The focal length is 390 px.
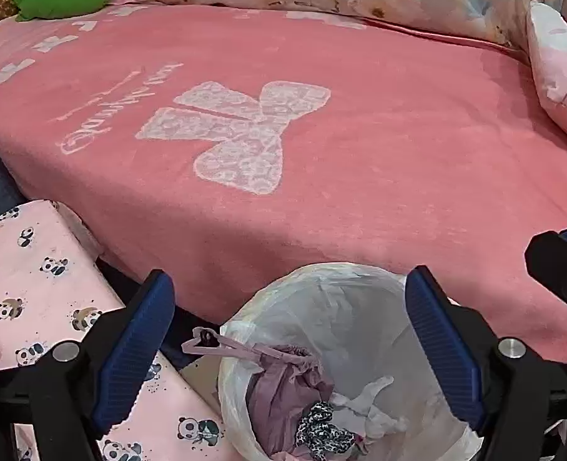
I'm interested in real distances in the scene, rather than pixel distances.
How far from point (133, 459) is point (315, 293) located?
0.24 meters

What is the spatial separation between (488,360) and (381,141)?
448mm

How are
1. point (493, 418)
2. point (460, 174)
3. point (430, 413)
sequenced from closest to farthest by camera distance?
point (493, 418) → point (430, 413) → point (460, 174)

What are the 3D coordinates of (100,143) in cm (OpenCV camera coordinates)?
(-24.4, -10.8, 46.0)

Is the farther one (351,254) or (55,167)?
(55,167)

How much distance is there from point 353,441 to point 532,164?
0.45 m

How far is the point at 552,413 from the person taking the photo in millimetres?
67

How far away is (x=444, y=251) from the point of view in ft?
1.23

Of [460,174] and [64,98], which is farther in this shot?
[64,98]

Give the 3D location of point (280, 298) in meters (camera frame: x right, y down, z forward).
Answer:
(-0.003, 0.066, 0.369)

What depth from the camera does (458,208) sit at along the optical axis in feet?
1.36

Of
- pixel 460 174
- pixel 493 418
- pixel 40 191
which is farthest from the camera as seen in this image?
pixel 40 191

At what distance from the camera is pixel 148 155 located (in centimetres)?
44.5

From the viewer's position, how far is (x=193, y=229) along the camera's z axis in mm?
431

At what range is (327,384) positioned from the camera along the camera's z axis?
41.9 cm

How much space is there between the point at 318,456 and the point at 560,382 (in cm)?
40.5

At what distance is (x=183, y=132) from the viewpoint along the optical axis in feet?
1.58

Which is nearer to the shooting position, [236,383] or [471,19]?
[236,383]

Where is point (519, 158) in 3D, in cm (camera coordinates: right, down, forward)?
(34.5, -9.4, 47.8)

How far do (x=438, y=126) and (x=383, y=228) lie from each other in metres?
0.23

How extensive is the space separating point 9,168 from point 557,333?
0.86 meters

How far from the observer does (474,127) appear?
0.52 meters

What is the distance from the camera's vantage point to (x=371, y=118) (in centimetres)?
52.8
